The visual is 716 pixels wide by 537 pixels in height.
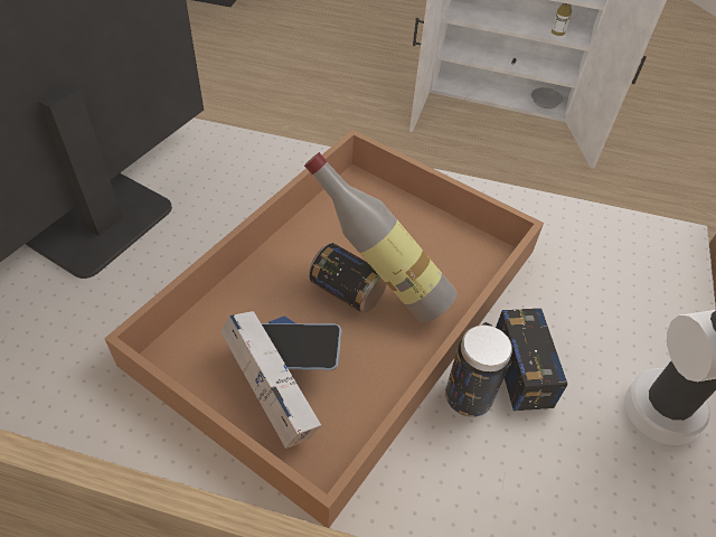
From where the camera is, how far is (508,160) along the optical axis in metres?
2.563

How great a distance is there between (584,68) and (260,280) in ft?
6.400

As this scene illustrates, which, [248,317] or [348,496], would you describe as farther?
[248,317]

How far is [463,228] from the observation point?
1.187 m

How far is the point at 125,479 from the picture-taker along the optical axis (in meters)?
0.425

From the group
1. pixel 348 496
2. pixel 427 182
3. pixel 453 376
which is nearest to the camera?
pixel 348 496

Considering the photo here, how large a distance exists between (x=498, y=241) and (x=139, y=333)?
2.068ft

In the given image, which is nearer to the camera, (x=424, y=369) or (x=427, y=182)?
(x=424, y=369)

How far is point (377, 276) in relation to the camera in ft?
3.319

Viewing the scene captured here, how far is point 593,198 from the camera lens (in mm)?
2446

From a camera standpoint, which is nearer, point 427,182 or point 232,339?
point 232,339

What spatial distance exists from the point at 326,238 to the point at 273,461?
45.3cm

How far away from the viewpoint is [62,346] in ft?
3.257

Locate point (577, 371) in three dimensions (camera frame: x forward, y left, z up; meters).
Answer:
(1.008, -0.338, -0.159)

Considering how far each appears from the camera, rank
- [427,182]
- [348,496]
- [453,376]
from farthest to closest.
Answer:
[427,182], [453,376], [348,496]

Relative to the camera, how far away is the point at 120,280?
1.079 m

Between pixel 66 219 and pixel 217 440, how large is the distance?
523mm

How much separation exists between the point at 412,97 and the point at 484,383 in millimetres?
2123

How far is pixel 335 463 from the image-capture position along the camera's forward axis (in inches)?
35.10

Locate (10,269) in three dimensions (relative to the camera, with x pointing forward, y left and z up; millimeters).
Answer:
(1083, 583, -1)

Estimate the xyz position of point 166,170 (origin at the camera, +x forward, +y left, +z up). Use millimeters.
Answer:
(1254, 371, 189)

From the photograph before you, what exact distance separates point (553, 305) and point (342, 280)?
0.357 meters

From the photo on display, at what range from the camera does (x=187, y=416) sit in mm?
911
